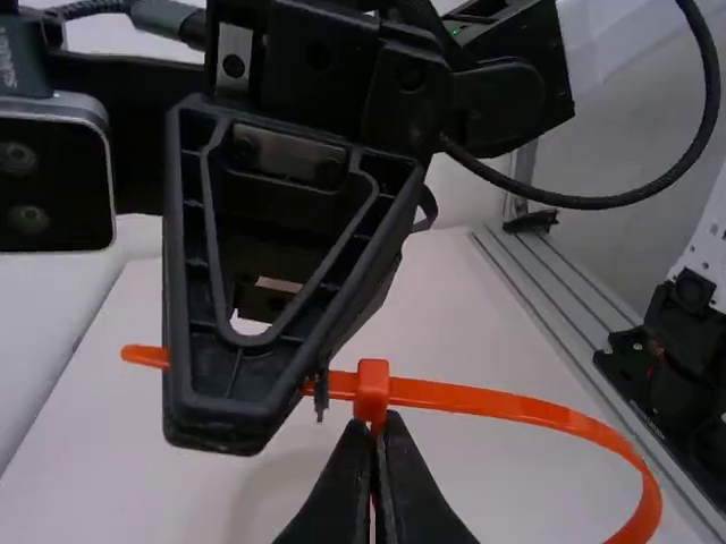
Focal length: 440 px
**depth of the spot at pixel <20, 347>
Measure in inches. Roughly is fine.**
approx. 22 in

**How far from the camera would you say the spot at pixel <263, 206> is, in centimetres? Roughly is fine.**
approx. 11 cm

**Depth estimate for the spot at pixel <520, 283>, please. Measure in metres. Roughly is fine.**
approx. 0.71 m

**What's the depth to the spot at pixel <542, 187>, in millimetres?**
approx. 906 mm

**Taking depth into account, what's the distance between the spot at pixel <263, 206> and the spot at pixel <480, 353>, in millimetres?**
approx. 537 mm

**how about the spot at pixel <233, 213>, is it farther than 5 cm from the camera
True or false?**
true

